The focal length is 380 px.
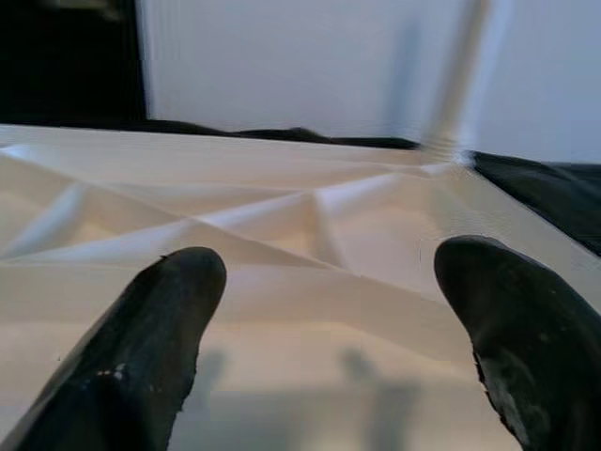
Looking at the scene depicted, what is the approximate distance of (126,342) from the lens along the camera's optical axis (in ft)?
0.200

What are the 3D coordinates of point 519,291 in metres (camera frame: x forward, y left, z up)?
(0.072, -0.042, -0.014)

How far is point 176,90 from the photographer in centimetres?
52.8

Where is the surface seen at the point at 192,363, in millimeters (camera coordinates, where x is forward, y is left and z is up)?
(80, 23, -30)

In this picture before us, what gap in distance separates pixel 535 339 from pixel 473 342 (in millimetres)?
18

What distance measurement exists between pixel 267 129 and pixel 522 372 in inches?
19.85

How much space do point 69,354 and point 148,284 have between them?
0.69 inches

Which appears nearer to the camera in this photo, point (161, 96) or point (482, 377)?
point (482, 377)

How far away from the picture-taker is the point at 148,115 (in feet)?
1.783

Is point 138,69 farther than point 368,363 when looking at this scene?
Yes

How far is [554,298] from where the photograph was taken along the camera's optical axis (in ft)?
0.218

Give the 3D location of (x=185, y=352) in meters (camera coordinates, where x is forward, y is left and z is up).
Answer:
(0.076, 0.023, -0.026)

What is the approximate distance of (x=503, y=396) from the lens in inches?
2.89

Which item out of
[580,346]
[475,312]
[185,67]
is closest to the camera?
[580,346]

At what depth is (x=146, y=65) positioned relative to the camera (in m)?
0.522

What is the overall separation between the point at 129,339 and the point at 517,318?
0.228 feet

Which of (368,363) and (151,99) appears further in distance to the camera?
(151,99)

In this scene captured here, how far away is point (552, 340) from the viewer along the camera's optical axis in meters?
0.064

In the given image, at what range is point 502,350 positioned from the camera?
74 millimetres

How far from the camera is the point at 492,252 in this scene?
8.4 centimetres

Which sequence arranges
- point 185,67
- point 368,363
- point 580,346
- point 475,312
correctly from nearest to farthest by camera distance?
point 580,346, point 475,312, point 368,363, point 185,67

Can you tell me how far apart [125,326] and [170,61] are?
532 millimetres

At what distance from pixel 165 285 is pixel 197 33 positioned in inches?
20.30
